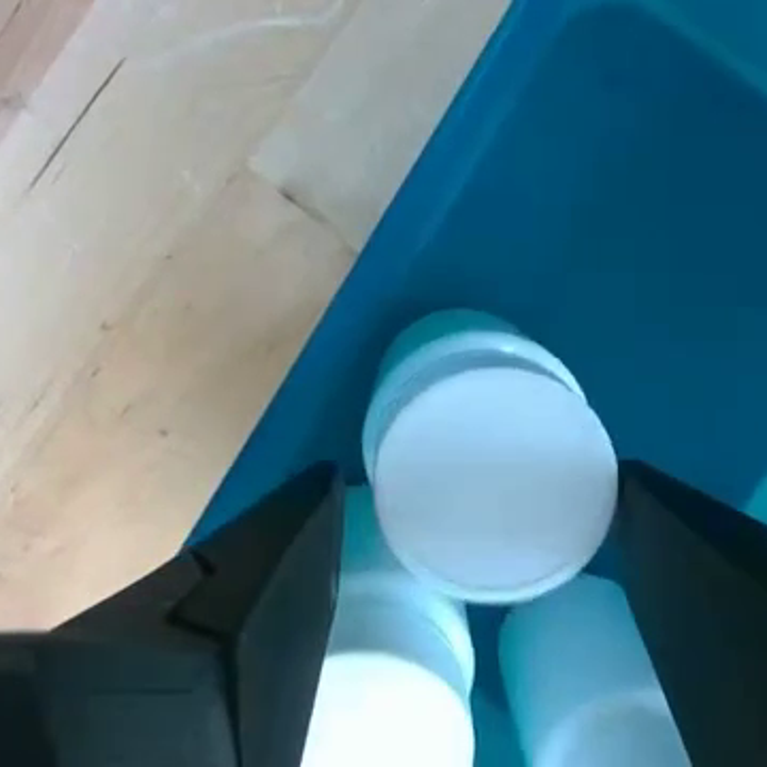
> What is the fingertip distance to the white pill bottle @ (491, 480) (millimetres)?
about 11 mm
